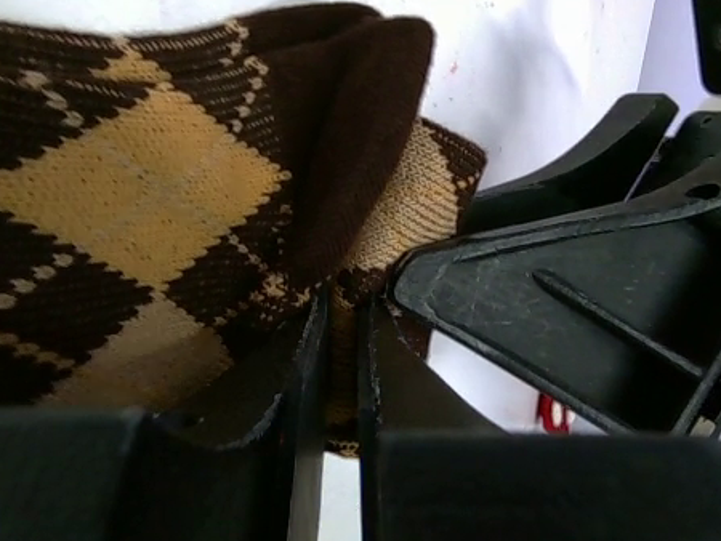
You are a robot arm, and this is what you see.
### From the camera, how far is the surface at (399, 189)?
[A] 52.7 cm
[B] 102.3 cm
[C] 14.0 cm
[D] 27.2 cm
C

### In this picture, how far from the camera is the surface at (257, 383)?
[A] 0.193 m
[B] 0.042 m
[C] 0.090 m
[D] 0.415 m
C

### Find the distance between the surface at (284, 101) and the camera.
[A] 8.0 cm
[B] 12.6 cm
B

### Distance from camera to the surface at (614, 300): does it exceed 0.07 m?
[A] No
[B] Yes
B

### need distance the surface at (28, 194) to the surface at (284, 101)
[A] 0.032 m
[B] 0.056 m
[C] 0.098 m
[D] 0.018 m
B

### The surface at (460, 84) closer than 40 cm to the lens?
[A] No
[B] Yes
B

